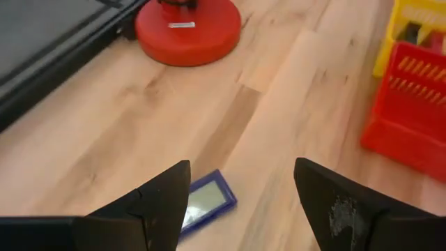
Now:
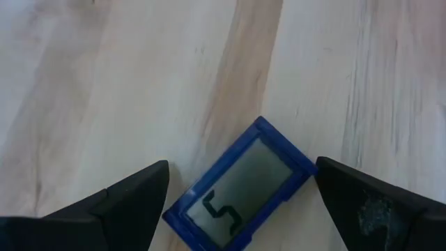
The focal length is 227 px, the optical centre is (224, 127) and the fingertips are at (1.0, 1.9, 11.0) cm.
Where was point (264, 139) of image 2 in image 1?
[216, 181]
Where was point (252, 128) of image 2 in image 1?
[211, 174]
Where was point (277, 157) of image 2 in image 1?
[220, 192]
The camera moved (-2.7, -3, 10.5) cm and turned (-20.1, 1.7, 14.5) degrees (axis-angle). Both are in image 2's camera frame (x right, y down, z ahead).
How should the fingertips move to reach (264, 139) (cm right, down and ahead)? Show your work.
Same point in image 1: (216, 181)
Lens distortion: small
With the camera's turn undone = (216, 181) rotated by (20.1, -1.7, -14.5) degrees = (213, 102)
Parallax in x = 213 - 264 = -51 px
Pixels from centre = 213 - 224 = -11 px
Depth = (focal length * move right - pixels from centre * move ahead) / parallax = (227 * (-2.7) - (-11) * 10.5) / (-51) = (-612.9 - (-115.5)) / (-51) = -497.4 / (-51) = 9.8 cm
Right of the camera = (x - centre x) * depth / focal length = (264 - 224) * 9.8 / 227 = 1.7 cm
Down from the camera = (y - centre y) * depth / focal length = (139 - 127) * 9.8 / 227 = 0.5 cm
From the fingertips = (right, down, depth) - fingertips = (1.7, 0.5, 9.8) - (1.0, 1.9, 11.0) = (0.7, -1.4, -1.2) cm
Between the fingers? maybe
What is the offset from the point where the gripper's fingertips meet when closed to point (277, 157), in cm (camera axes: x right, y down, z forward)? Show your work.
Same point in image 1: (220, 192)
Lens distortion: small
With the camera's turn undone = (220, 192) rotated by (20.1, -1.7, -14.5) degrees = (219, 111)
Parallax in x = 219 - 277 = -58 px
Pixels from centre = 219 - 224 = -5 px
Depth = (focal length * move right - pixels from centre * move ahead) / parallax = (227 * (-2.7) - (-5) * 10.5) / (-58) = (-612.9 - (-52.5)) / (-58) = -560.4 / (-58) = 9.7 cm
Right of the camera = (x - centre x) * depth / focal length = (277 - 224) * 9.7 / 227 = 2.3 cm
Down from the camera = (y - centre y) * depth / focal length = (157 - 127) * 9.7 / 227 = 1.3 cm
From the fingertips = (right, down, depth) - fingertips = (2.3, 1.3, 9.7) - (1.0, 1.9, 11.0) = (1.3, -0.6, -1.3) cm
Between the fingers? maybe
